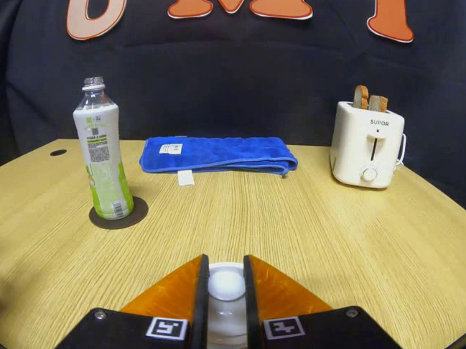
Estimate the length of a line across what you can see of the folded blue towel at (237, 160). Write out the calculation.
Real size ≈ 34.6 cm
Edges: (139, 160), (296, 160)
Size in the image = 296 - 139 = 157 px
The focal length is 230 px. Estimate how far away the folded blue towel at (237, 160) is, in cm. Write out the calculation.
Distance from the camera = focal length · real size / size in the image = 230 · 34.6 / 157 = 50.7 cm
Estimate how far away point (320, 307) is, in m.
0.078
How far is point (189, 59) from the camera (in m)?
0.540
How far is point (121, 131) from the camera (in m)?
0.653
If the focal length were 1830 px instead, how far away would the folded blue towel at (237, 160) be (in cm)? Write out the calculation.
Distance from the camera = focal length · real size / size in the image = 1830 · 34.6 / 157 = 403.3 cm
